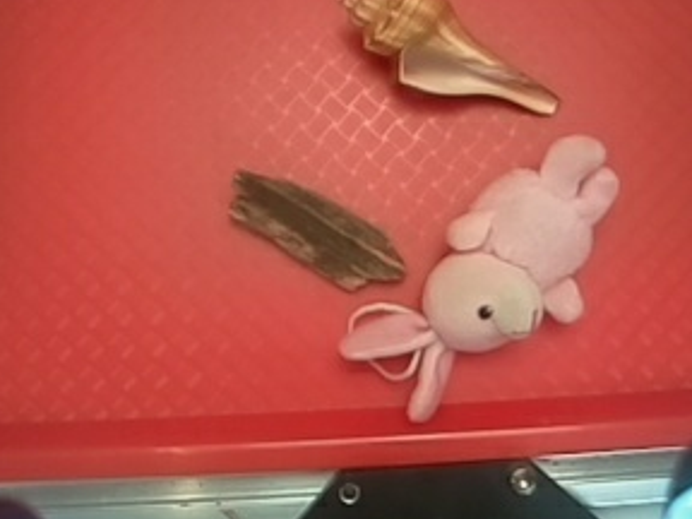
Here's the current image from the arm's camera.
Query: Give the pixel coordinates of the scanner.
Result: no scanner visible
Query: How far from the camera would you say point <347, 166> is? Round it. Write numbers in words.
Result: twenty-nine centimetres
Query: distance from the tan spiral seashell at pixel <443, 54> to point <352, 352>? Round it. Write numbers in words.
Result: eleven centimetres
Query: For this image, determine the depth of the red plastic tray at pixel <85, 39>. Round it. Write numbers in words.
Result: thirty centimetres
